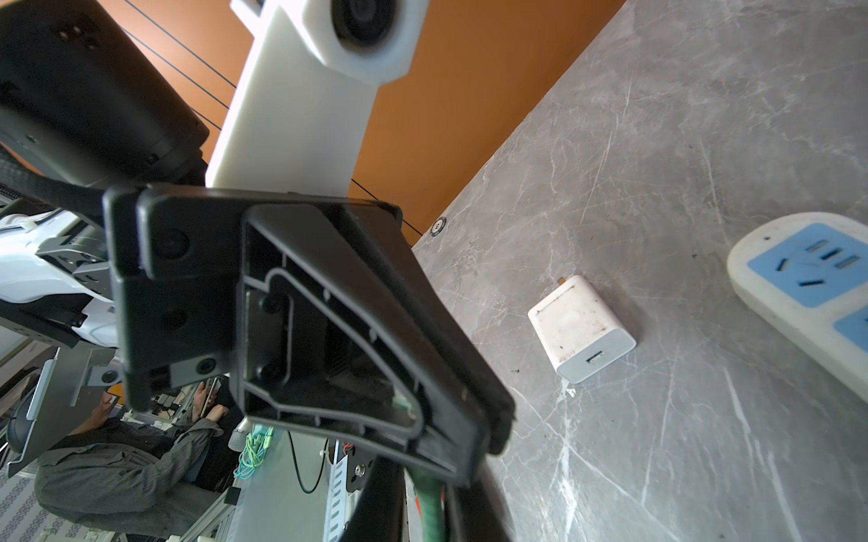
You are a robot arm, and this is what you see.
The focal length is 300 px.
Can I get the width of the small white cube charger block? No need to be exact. 5 cm
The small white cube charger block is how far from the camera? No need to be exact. 22 cm
